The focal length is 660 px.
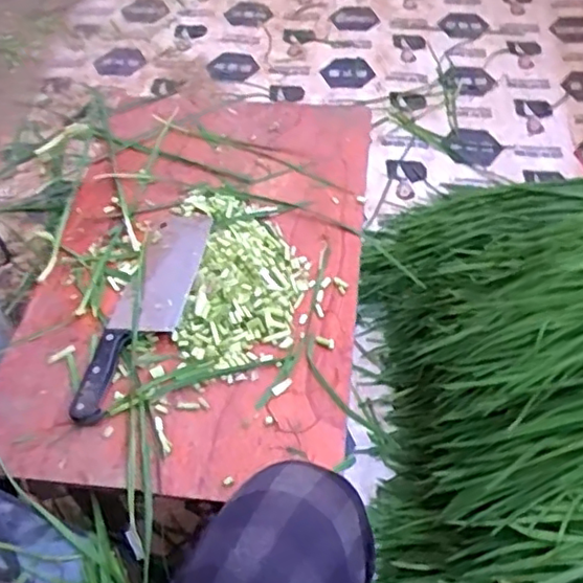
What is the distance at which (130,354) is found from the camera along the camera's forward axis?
2.423 feet

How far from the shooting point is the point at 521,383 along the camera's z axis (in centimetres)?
80.8

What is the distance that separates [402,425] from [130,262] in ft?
1.699

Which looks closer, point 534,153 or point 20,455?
point 20,455

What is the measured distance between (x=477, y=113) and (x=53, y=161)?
98.4 centimetres

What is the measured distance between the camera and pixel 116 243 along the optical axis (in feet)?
2.767

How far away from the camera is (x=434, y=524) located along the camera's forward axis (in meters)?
0.871

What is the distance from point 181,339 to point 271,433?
0.154 meters

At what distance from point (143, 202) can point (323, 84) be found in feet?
2.911

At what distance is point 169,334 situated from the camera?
74.5 centimetres

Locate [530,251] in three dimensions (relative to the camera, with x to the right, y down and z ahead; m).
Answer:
(0.344, -0.057, 0.951)

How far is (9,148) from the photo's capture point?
157.7cm

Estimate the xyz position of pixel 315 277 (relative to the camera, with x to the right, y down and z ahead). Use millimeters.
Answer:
(29, -16, 795)

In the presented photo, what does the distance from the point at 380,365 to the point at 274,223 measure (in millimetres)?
396

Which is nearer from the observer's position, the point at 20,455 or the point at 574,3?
the point at 20,455

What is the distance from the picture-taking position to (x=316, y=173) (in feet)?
2.967

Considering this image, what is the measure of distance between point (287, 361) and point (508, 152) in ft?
3.173

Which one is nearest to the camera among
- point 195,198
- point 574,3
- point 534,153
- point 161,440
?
point 161,440

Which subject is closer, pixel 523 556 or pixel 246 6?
pixel 523 556

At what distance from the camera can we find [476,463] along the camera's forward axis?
2.760 feet

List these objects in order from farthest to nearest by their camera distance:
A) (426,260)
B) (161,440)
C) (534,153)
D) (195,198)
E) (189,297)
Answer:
(534,153) > (426,260) > (195,198) > (189,297) > (161,440)

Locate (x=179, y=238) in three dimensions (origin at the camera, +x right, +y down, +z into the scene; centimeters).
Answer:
(-14.1, -6.7, 83.2)

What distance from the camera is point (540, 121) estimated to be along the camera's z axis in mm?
1513
